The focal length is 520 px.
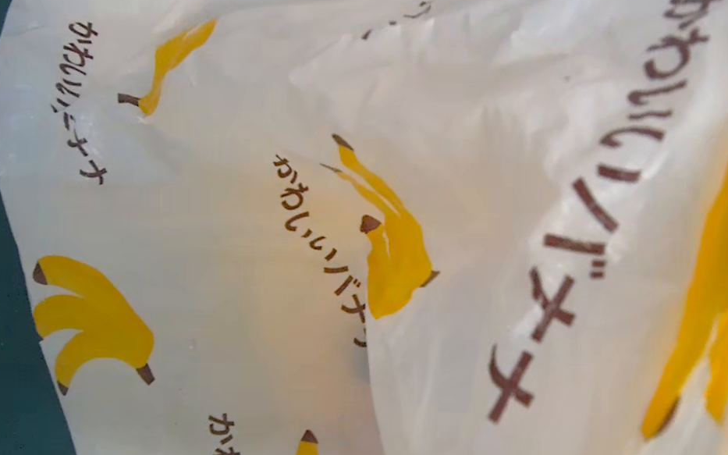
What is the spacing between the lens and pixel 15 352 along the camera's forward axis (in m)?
0.295

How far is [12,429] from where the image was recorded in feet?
0.940

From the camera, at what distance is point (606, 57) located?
73mm

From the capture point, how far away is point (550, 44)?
0.078 meters

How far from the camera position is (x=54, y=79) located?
243 millimetres

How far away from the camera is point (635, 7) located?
0.237 feet

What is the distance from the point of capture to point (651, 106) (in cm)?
6.5

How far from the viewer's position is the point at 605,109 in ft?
0.229

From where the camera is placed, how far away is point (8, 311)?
0.300m
